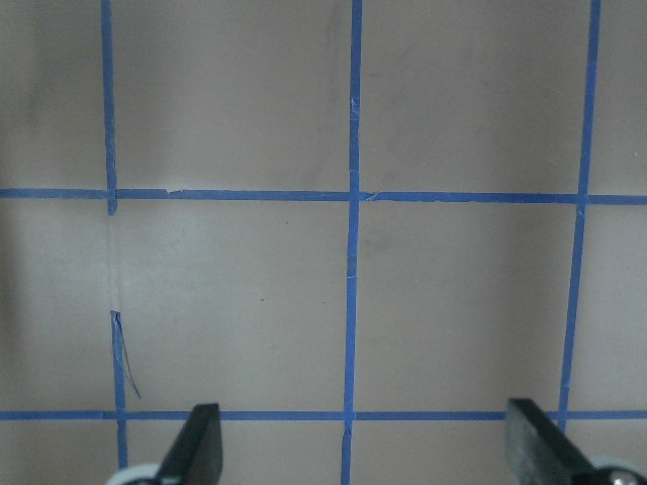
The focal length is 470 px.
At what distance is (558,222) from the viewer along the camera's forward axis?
19.49 inches

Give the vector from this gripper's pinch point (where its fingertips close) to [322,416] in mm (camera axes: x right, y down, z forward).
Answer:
(-15, 134, 357)

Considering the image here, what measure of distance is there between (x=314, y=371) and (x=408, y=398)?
10.8 centimetres

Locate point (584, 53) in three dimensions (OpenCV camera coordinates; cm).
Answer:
(26.1, -19.1, 47.2)

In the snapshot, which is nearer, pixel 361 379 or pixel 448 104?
pixel 448 104

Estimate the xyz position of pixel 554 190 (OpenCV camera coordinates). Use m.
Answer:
(0.239, -0.054, 0.490)

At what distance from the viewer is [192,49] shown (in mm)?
462

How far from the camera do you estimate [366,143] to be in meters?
0.48

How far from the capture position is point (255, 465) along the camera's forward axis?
1.715 ft

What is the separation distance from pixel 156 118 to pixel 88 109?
67 millimetres

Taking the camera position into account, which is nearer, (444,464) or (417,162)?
(417,162)

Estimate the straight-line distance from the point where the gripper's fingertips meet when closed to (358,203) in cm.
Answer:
34.2

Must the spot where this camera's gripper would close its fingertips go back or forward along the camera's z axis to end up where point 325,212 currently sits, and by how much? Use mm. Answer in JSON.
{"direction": "forward", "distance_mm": 327}

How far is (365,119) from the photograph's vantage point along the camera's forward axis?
476 millimetres

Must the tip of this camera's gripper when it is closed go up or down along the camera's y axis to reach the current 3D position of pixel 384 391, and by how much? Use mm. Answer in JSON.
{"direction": "down", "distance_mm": 106}

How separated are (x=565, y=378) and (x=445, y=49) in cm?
37.6

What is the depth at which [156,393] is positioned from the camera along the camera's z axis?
0.51 metres

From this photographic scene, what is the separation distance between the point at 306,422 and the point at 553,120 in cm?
41.3

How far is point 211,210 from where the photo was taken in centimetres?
48.4

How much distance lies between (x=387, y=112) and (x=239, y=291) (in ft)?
0.79

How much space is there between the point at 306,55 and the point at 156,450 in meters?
0.45

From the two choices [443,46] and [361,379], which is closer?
[443,46]

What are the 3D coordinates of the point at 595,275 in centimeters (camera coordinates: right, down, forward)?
(29.0, 3.5, 50.4)

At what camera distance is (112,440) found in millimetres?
515

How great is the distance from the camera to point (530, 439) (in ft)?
0.42
